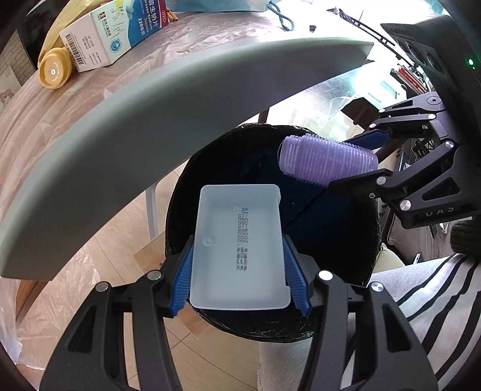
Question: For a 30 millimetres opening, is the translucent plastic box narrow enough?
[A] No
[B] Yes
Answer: [A] No

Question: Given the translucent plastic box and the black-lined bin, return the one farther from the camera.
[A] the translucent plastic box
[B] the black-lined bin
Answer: [B] the black-lined bin

